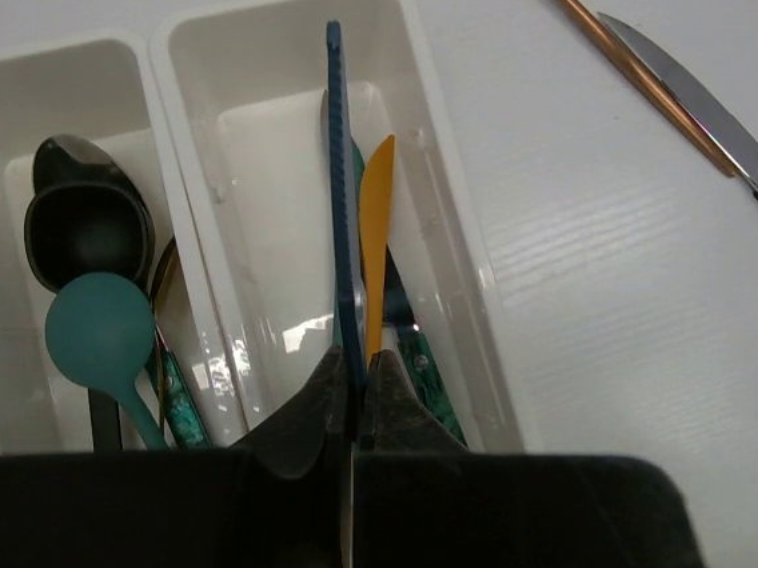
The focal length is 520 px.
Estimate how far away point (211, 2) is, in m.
0.251
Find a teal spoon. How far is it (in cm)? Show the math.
Pixel: (102, 324)
Edges: (58, 368), (147, 359)
Size in the image = √((147 - 58)² + (368 - 359)²) = 89 px
True size ≈ 3.1 cm
Depth = focal length × true size / size in the image = 520 × 3.1 / 89 = 18.1 cm
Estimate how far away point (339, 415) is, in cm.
9.6
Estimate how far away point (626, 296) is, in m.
0.253
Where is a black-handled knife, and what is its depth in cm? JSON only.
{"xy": [721, 126], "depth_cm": 26.2}
